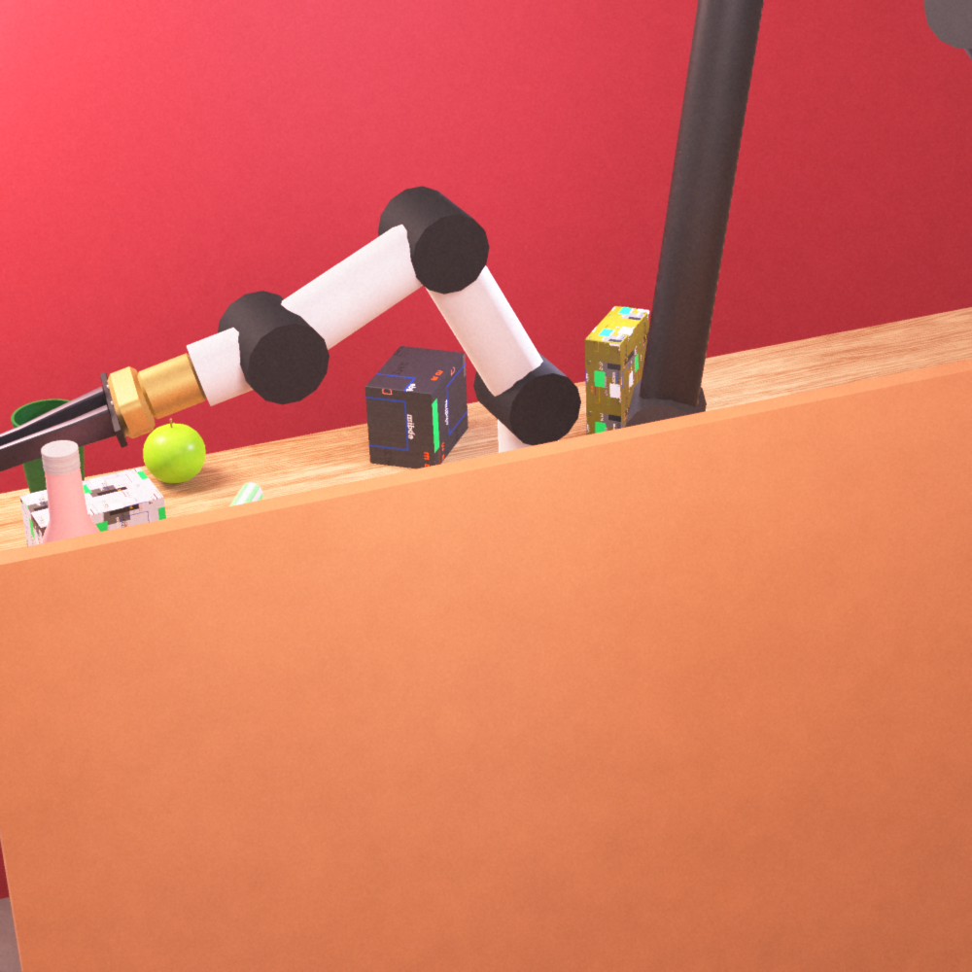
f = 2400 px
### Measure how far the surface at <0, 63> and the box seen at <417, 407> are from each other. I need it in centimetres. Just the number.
65

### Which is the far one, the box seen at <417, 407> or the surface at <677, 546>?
box seen at <417, 407>

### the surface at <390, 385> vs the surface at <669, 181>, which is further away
surface at <669, 181>

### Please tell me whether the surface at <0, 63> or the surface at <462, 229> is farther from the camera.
surface at <0, 63>

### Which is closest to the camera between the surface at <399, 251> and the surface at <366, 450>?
surface at <399, 251>

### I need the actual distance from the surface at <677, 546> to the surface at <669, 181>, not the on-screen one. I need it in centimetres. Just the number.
116

